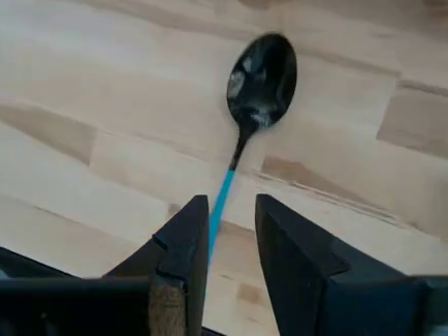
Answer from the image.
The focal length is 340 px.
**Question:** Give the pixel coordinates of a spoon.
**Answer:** column 261, row 71

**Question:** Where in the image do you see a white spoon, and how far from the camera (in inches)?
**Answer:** I don't see any white spoon in this image.

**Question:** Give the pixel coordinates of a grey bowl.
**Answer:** This photo doesn't show any grey bowl.

